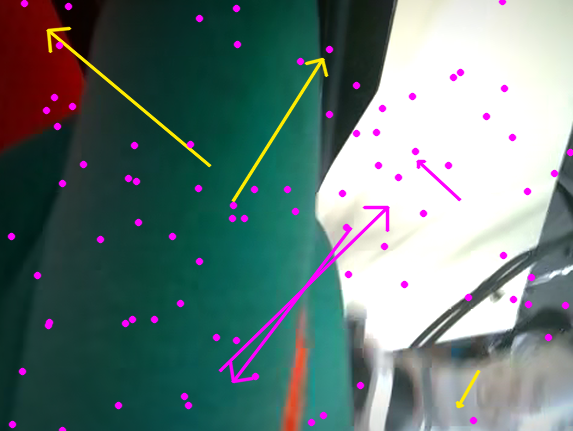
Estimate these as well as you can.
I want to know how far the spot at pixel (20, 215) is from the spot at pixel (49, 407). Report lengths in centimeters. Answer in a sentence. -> That's roughly 2.5 centimetres.
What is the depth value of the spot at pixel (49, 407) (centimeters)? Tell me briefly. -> Looks like 4.8 centimetres.
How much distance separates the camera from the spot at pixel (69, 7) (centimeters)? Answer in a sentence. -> Its depth is about 6.1 centimetres.
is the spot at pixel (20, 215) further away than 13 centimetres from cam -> No
